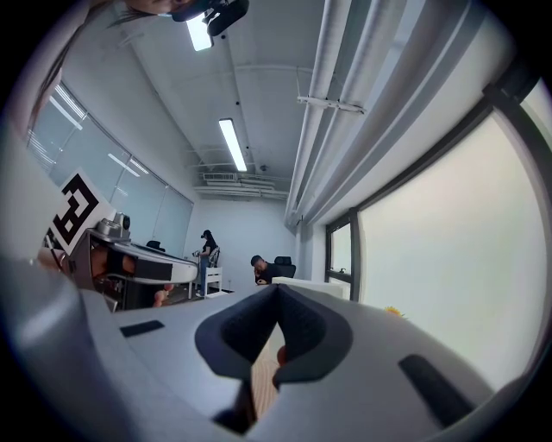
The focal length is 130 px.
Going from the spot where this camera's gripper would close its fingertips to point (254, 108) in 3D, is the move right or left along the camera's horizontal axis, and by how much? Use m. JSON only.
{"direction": "left", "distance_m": 0.390}

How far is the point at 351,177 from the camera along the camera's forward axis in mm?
1165

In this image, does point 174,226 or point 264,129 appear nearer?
point 264,129

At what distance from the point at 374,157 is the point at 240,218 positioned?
340.0 centimetres

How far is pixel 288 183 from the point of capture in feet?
11.777

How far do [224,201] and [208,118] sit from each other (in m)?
2.315

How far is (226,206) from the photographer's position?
12.256 feet

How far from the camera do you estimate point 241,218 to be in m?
3.631

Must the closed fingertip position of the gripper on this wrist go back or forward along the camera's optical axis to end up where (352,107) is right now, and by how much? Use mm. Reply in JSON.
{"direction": "forward", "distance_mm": 486}

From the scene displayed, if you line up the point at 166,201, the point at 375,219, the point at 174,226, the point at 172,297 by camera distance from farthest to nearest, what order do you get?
the point at 174,226, the point at 166,201, the point at 172,297, the point at 375,219

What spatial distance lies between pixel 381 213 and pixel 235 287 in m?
3.492

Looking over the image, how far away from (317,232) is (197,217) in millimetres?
3393

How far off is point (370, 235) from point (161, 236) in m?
3.823

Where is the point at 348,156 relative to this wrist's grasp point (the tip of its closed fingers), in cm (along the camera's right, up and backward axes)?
(65.5, 62.6, -96.2)

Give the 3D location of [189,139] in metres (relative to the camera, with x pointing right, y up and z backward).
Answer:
(-2.082, 1.837, -2.420)

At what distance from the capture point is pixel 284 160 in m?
2.890

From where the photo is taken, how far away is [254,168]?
329.8 cm

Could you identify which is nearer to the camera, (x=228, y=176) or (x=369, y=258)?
(x=369, y=258)

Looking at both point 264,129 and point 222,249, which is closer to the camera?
point 264,129

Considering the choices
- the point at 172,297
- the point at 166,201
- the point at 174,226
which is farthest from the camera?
the point at 174,226

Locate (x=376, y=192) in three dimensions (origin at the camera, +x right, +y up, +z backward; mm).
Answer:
(986, 262, -1122)

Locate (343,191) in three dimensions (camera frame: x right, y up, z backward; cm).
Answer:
(70.7, 29.2, -131.6)

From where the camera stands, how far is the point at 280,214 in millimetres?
3697

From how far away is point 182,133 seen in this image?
2477 millimetres

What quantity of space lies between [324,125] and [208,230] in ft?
10.276

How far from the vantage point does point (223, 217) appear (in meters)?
3.621

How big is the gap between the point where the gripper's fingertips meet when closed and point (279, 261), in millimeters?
2561
